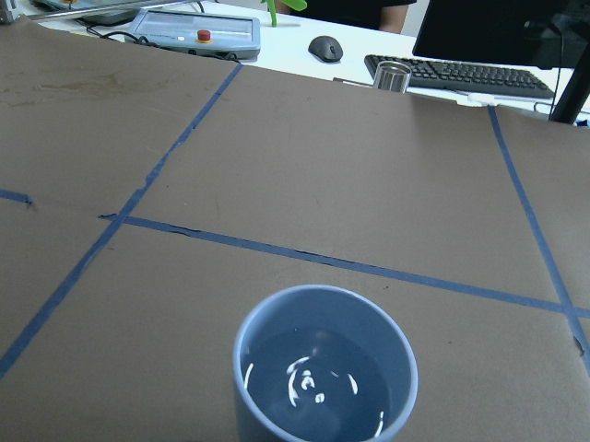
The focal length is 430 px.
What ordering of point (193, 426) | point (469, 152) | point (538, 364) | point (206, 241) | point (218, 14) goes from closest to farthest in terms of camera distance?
point (193, 426) → point (538, 364) → point (206, 241) → point (469, 152) → point (218, 14)

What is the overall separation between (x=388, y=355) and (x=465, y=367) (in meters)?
0.144

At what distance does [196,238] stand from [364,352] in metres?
0.210

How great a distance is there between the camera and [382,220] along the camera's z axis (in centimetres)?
42.7

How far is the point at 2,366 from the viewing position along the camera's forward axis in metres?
0.265

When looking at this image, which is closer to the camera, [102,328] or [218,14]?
[102,328]

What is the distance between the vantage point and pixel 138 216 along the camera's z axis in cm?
38.7

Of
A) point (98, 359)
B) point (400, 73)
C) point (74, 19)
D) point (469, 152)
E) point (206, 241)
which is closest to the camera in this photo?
point (98, 359)

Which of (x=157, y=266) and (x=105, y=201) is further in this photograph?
(x=105, y=201)

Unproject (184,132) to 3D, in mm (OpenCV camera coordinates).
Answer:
(-133, -105, 510)

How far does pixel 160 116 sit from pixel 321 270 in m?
0.306

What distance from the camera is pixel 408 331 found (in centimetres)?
32.6

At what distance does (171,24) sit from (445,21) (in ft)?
2.124

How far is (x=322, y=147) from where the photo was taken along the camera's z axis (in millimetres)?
520

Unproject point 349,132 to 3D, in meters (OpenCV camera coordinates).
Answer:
(0.070, -0.115, 0.560)

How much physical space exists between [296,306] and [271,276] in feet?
0.467

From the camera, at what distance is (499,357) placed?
31.8 centimetres

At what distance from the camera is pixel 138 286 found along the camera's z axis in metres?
0.327

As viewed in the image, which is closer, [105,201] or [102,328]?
[102,328]

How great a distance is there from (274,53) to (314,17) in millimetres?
467

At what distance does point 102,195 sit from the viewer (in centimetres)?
40.3

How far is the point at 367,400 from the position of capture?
0.691 ft

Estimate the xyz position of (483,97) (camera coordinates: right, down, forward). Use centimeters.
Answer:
(42.1, -27.6, 95.8)
